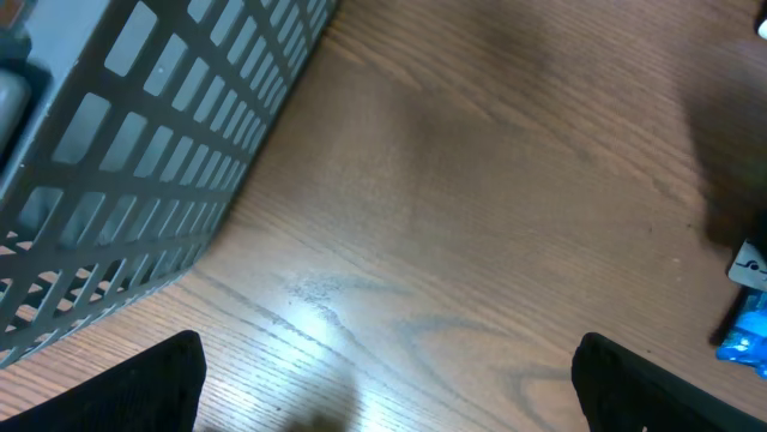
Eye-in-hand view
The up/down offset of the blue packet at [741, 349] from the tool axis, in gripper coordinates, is 19.5 centimeters down.
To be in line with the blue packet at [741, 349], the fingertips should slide 32.8 centimeters right.
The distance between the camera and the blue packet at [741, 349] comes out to 35.6 centimeters.
